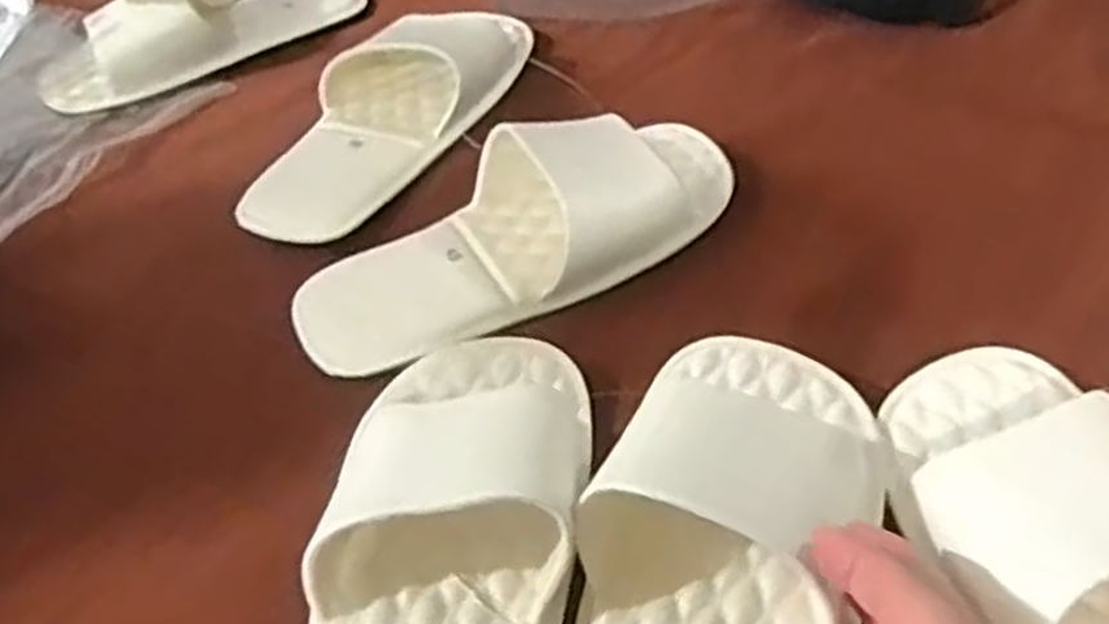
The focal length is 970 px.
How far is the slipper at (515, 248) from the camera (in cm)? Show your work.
Edges: (291, 318), (721, 147)
Physical size across the line of sight ≈ 24.6 cm
Size in pixels = √((721 - 291)² + (318 - 147)²) = 463 px
Distance = focal length × physical size / size in pixels = 970 × 24.6 / 463 = 51.5 cm
